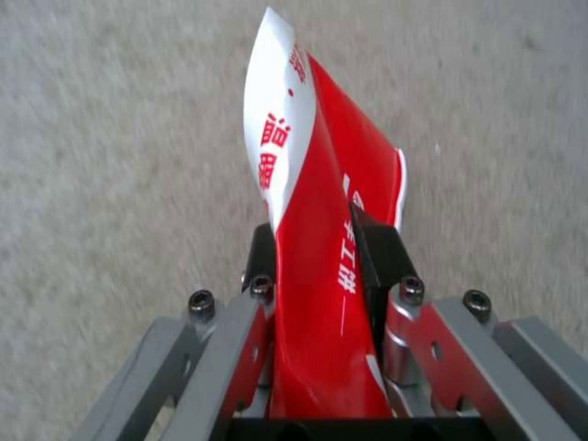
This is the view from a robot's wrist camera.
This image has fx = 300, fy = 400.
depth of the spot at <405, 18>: 0.254 m
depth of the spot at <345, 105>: 0.135 m
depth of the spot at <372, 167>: 0.140 m
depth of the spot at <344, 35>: 0.240 m
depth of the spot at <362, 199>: 0.133 m
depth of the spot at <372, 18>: 0.251 m
